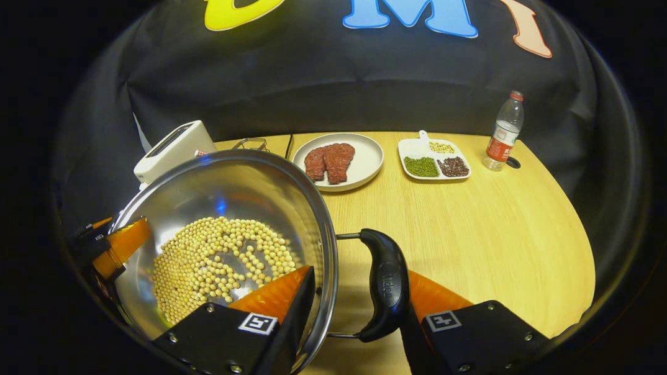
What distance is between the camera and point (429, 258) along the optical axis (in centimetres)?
25.8

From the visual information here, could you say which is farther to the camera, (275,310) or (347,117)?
(347,117)

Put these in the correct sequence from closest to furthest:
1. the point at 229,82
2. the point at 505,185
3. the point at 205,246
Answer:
1. the point at 205,246
2. the point at 505,185
3. the point at 229,82

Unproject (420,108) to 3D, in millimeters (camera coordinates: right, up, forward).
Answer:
(232, 244, 463)

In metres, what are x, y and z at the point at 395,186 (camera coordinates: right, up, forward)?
(0.123, 0.002, 0.384)

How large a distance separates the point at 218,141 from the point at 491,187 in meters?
0.829

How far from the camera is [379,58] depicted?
0.377 meters

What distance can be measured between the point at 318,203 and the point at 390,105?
17.99 inches

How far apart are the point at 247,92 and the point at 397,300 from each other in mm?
619

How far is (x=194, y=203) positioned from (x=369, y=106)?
0.473 meters

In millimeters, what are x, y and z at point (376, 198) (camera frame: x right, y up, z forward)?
(80, -25, 368)

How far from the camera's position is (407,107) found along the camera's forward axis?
47.0cm

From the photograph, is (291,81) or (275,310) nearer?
(275,310)

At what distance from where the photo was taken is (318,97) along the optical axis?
0.484 meters

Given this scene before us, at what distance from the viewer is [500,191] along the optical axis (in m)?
0.320

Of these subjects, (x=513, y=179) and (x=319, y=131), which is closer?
(x=513, y=179)

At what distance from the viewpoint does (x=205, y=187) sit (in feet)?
0.666

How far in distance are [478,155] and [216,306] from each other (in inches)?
22.86

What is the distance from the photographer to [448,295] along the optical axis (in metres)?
0.081

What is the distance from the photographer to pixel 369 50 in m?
0.364

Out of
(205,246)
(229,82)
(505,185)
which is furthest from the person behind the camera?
(229,82)

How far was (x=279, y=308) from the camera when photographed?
0.082 metres

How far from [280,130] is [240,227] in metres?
0.456
